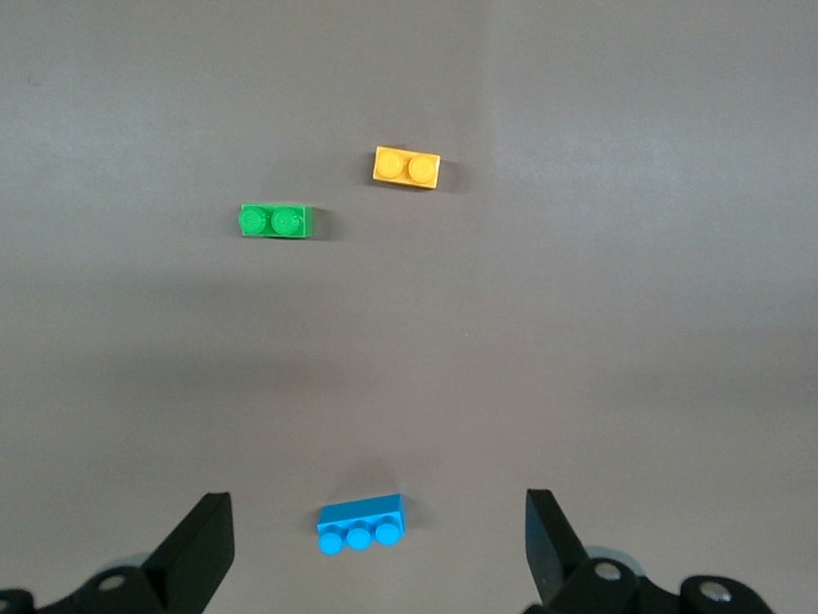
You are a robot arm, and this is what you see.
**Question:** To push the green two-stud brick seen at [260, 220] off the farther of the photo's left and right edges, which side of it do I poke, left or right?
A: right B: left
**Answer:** B

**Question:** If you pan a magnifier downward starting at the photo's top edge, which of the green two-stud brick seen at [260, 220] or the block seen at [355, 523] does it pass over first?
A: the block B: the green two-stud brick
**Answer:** B

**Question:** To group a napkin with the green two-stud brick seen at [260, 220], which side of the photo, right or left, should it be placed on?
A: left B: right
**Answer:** A

